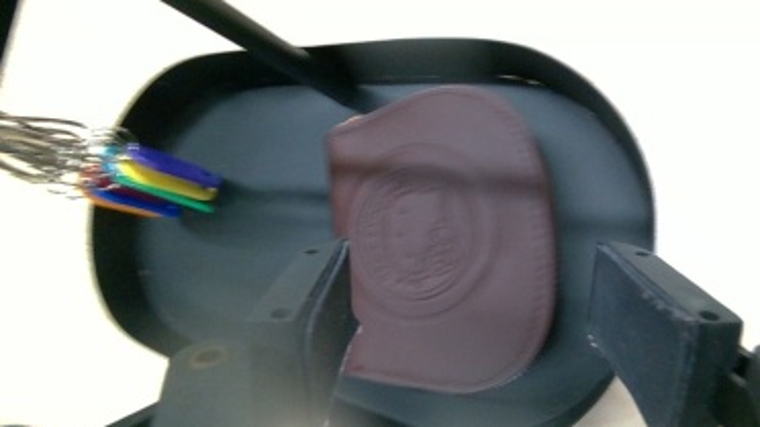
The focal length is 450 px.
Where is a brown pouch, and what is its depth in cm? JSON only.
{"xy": [444, 209], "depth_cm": 17.4}
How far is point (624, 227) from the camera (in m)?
0.158
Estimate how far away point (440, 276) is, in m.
0.172
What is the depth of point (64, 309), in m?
0.293
